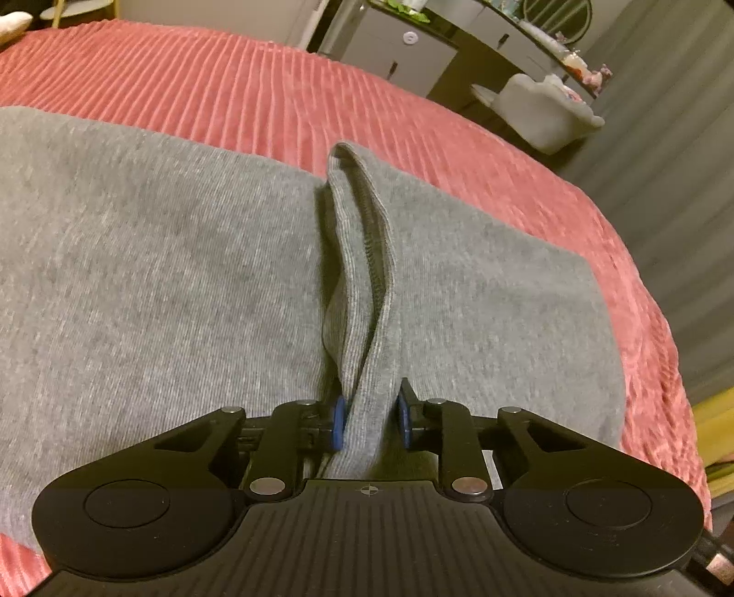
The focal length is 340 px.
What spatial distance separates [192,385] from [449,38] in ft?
5.064

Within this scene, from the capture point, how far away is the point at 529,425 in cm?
8.6

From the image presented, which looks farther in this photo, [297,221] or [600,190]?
[600,190]

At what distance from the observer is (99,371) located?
0.368 ft

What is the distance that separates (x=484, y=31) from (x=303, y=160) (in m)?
1.354

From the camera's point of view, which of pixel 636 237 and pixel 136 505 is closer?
pixel 136 505

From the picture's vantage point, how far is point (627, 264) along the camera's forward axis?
0.570 meters

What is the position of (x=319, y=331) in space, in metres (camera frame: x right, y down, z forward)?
(-0.021, 0.012, 0.148)

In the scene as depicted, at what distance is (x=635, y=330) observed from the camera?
0.405 meters

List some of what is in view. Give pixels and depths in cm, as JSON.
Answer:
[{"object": "cuff", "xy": [363, 257], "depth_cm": 14.9}, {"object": "ribbed pink cover", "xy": [257, 87], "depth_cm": 26.7}]

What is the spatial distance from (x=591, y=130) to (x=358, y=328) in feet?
5.232

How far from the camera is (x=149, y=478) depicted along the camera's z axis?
55 mm

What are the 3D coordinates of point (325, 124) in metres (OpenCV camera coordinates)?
(-0.037, -0.160, 0.278)

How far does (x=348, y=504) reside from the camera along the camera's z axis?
58 mm

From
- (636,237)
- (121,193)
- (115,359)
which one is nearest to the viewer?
(115,359)

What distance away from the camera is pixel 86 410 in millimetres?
103

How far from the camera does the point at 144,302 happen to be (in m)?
0.134

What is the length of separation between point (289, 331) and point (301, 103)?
0.245 m
